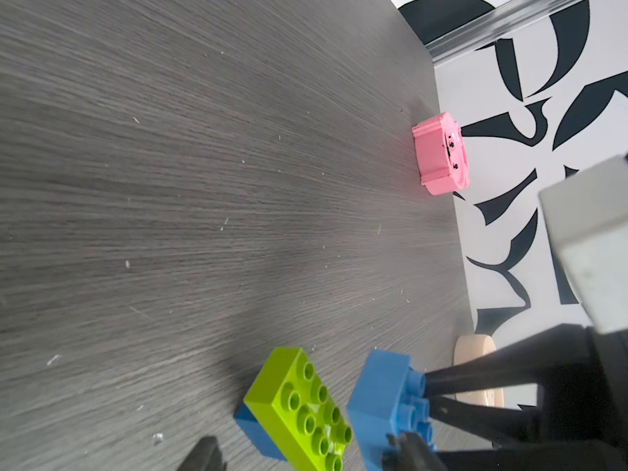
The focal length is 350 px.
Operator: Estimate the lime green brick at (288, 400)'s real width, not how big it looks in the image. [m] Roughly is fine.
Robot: 0.03
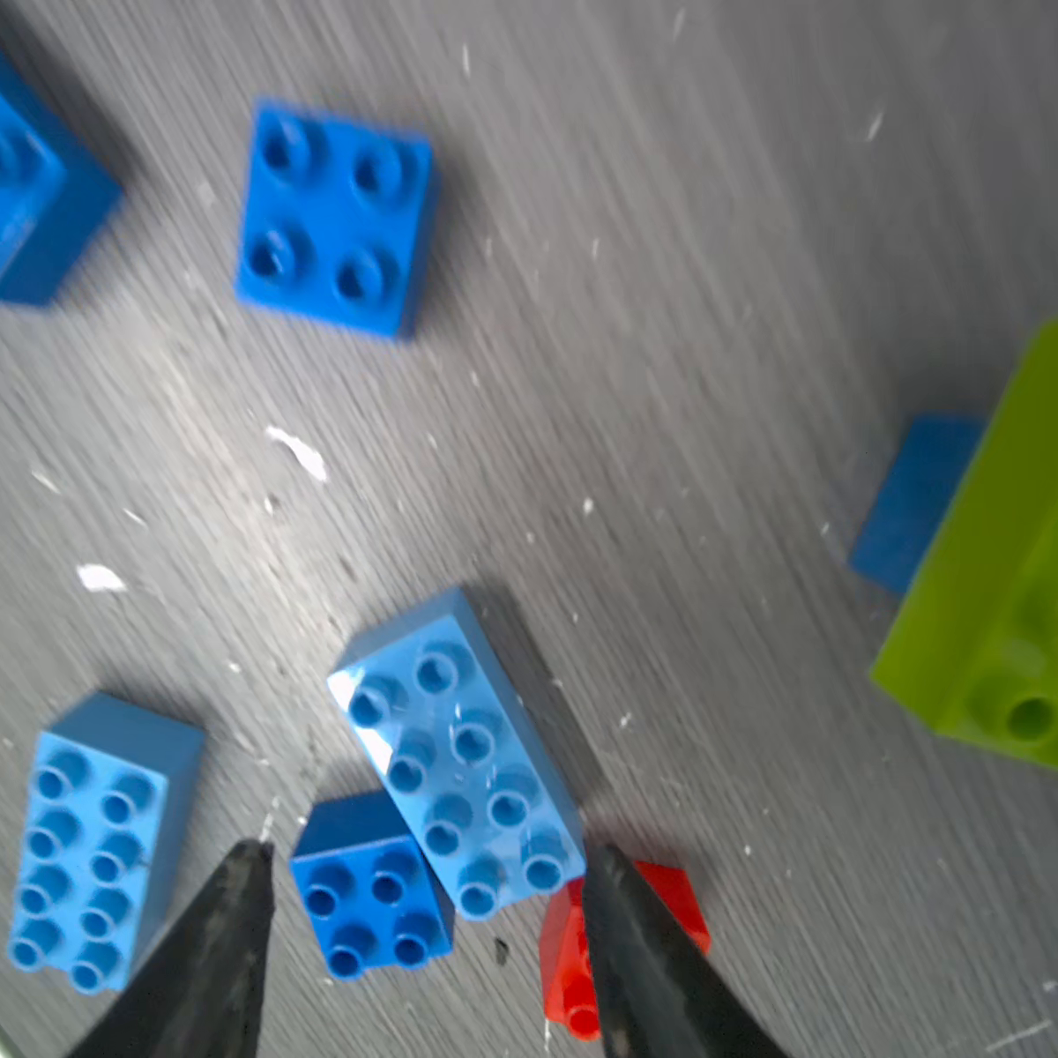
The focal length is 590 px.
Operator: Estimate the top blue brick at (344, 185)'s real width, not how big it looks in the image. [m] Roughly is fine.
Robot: 0.03
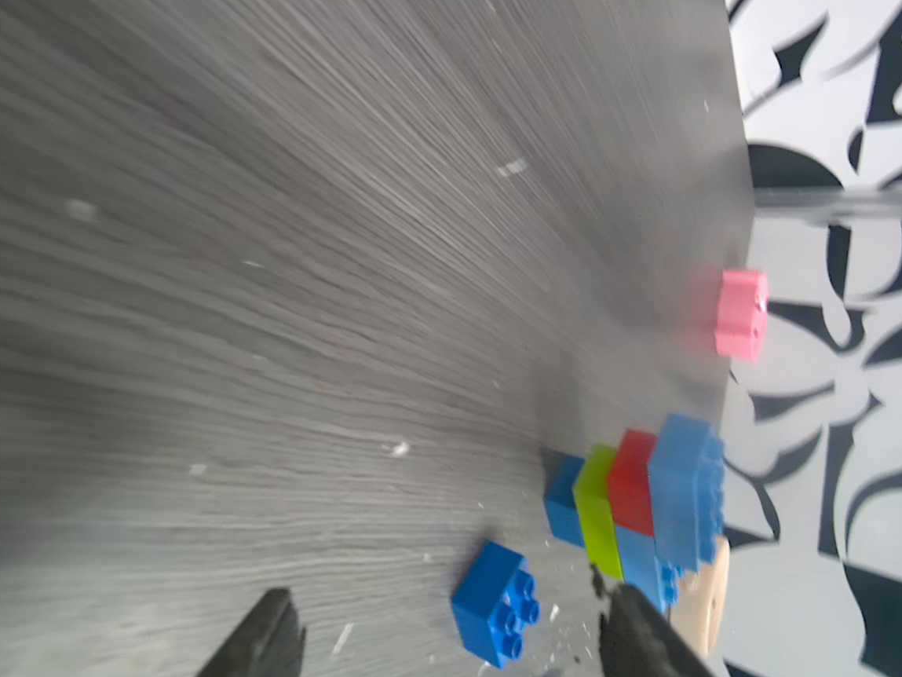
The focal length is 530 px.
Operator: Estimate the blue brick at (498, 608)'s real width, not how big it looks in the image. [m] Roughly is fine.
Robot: 0.04
